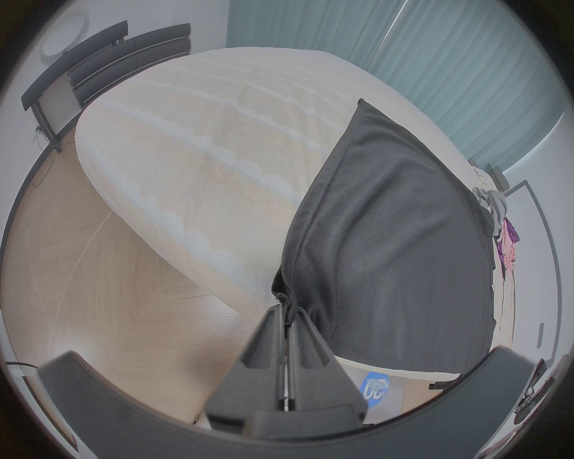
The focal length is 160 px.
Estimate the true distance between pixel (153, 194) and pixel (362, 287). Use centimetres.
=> 20.0 cm
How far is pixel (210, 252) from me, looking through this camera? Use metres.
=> 0.105 m
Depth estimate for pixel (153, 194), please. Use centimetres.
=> 10.5 cm
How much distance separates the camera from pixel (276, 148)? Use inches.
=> 5.8 in
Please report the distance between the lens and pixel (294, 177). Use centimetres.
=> 13.8 cm
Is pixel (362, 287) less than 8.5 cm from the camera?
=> no
